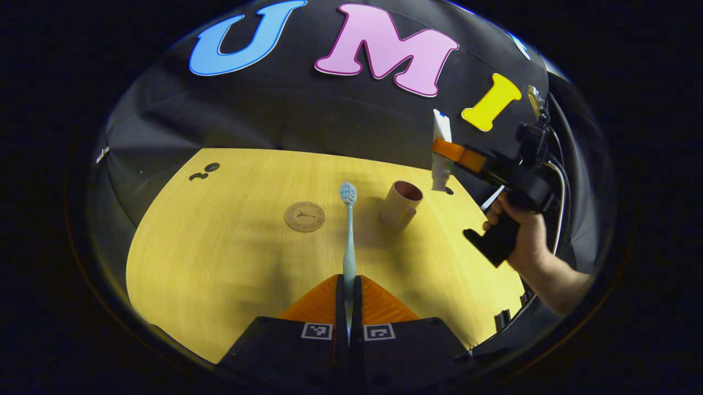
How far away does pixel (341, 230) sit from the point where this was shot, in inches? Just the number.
14.4

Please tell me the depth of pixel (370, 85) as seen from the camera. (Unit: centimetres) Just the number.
37.9

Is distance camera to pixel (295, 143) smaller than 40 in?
Yes

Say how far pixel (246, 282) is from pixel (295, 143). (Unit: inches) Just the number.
19.1

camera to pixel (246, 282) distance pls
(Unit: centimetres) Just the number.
22.3

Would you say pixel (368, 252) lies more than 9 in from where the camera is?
Yes

